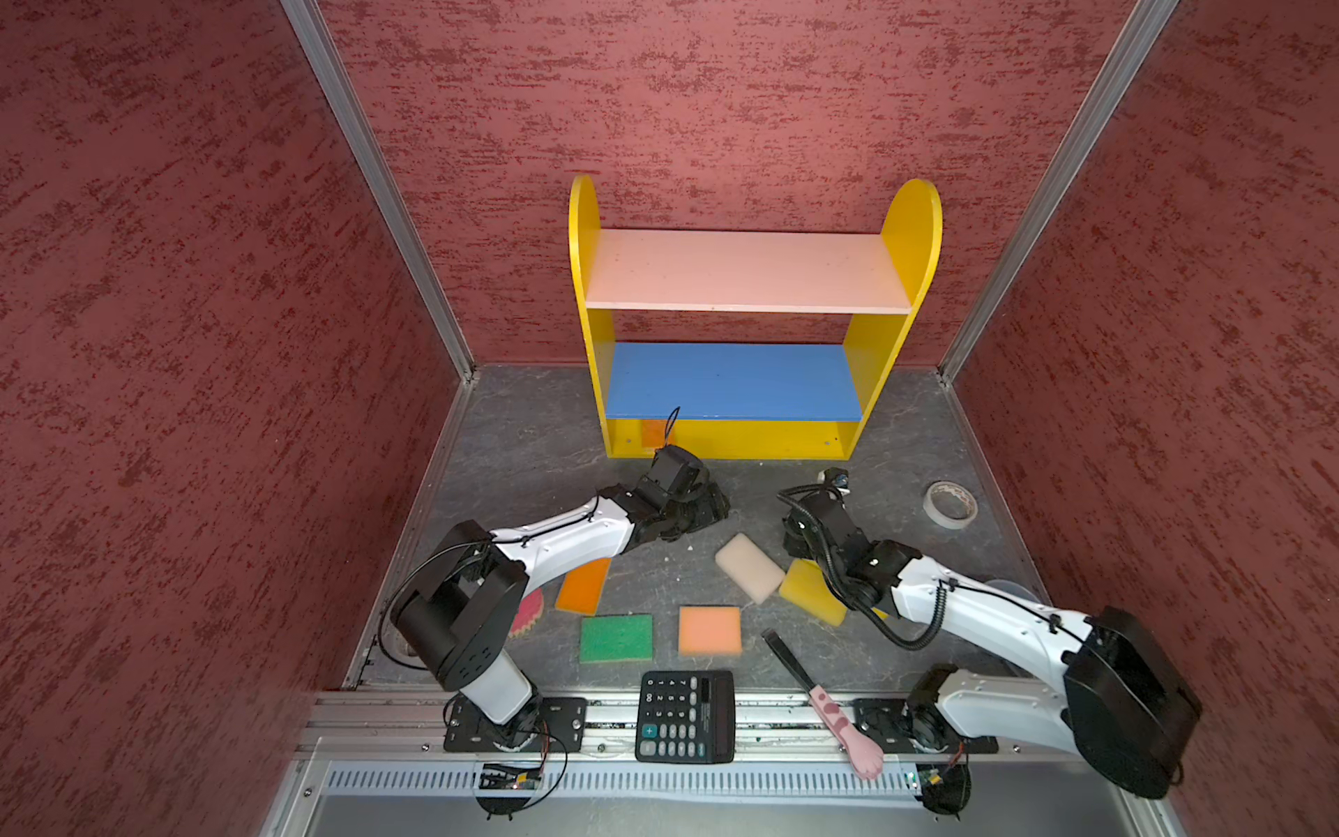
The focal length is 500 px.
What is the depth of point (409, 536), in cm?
99.7
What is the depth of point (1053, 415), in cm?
93.1
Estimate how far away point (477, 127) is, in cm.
84.6
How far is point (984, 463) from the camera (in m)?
1.133
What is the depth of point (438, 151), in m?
0.883
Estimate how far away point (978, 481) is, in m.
1.047
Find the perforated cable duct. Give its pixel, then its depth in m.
(343, 782), 0.708 m
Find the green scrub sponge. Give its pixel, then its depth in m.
(603, 637), 0.823 m
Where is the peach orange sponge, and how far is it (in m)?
(701, 630), 0.820 m
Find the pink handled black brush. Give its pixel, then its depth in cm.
(869, 763), 70.1 cm
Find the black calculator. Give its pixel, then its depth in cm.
(685, 716), 74.2 cm
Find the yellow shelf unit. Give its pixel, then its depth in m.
(741, 402), 0.928 m
